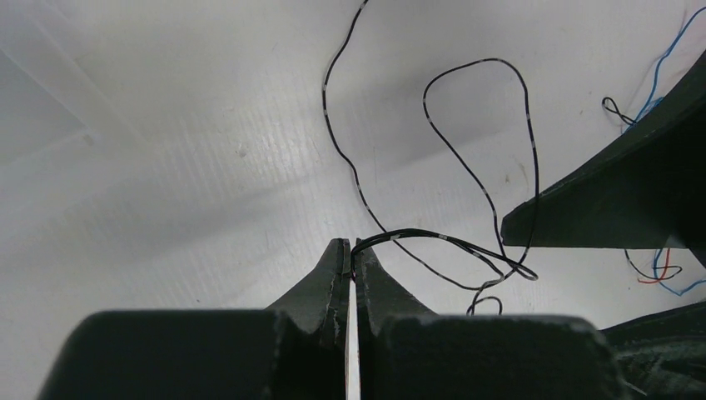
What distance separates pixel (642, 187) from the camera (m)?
About 0.14 meters from the camera.
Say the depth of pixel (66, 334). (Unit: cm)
Approximately 17 centimeters.
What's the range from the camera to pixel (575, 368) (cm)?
It's 3 centimeters away.
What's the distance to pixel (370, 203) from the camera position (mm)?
That's 223 millimeters.
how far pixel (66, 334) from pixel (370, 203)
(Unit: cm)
Roughly 17 centimeters in a straight line.
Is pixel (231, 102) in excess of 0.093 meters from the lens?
Yes
